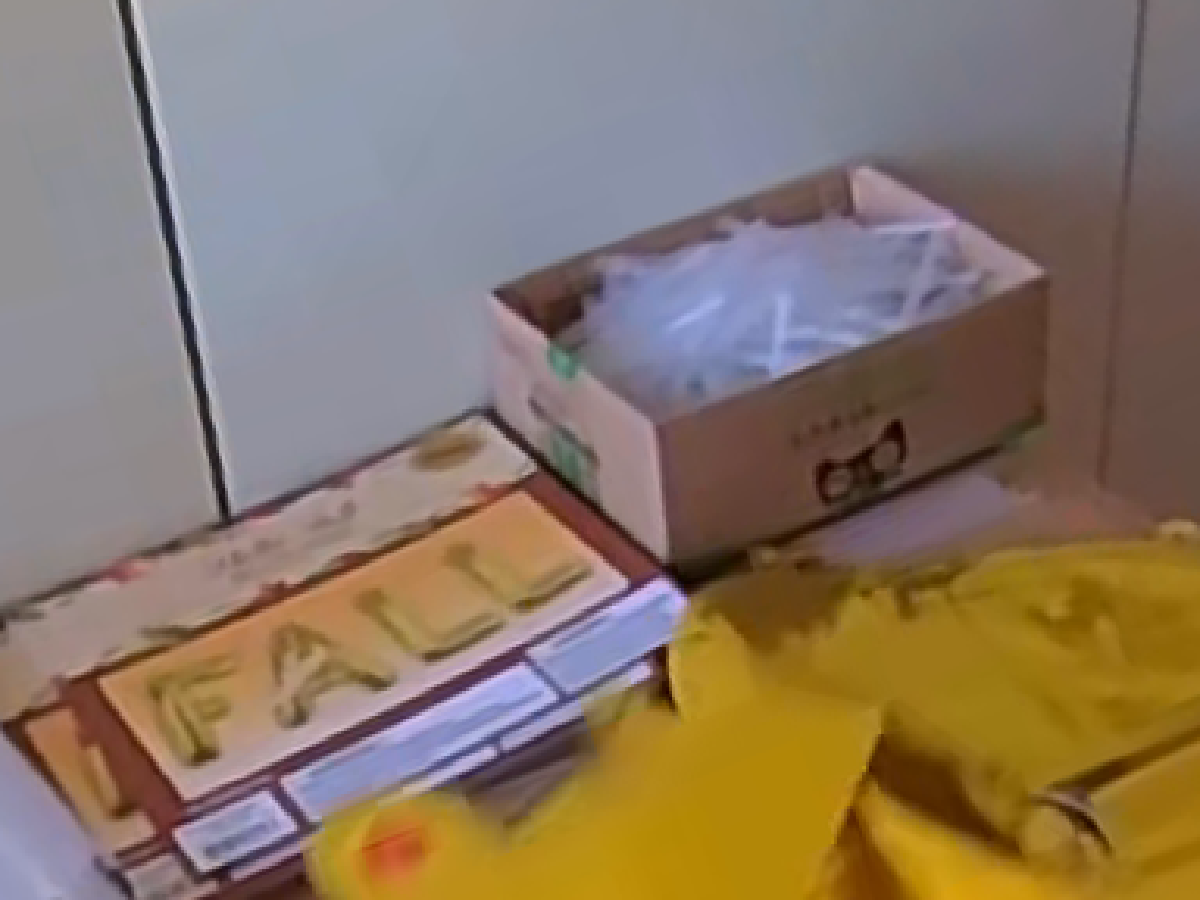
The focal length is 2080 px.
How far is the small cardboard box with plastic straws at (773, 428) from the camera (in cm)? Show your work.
Edges: (532, 449), (1045, 271)
Physical size ≈ 21.1 cm
Size in pixels = sqrt((1045 - 532)^2 + (449 - 271)^2) = 543 px
Distance = focal length * physical size / size in pixels = 2080 * 21.1 / 543 = 80.8 cm
